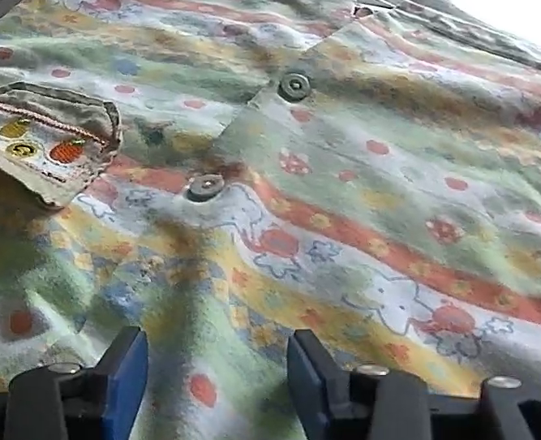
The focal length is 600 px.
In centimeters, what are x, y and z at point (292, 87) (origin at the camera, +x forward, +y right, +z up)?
(26.0, 1.0, 5.8)

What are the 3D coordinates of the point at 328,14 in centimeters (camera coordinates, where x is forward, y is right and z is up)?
(31.2, 3.2, 11.1)

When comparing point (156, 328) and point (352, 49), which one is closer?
point (156, 328)

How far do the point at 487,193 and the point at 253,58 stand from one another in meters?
0.127

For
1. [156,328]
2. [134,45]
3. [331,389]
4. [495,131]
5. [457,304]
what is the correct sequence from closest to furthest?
[331,389], [156,328], [457,304], [495,131], [134,45]

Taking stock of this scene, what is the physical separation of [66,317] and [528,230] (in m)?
0.166

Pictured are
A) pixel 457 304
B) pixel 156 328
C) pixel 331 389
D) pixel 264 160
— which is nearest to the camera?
pixel 331 389

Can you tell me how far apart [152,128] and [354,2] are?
0.503 ft

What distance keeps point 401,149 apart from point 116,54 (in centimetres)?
14.6

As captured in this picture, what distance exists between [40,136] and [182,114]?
2.40 inches

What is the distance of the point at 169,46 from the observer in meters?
0.290

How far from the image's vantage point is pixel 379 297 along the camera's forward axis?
0.616 ft

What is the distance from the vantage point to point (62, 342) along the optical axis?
0.160 meters

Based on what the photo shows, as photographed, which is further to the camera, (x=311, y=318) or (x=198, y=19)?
(x=198, y=19)

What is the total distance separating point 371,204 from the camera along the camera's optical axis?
0.220m

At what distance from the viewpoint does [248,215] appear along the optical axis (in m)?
0.207

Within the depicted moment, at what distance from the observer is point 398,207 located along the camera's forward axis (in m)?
0.219

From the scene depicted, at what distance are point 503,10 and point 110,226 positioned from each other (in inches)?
10.70

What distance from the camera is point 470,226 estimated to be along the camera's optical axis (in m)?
0.215

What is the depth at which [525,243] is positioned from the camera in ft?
0.687

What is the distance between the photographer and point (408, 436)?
7.7 centimetres

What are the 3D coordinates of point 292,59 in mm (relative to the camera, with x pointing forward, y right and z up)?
(278, 11, 75)
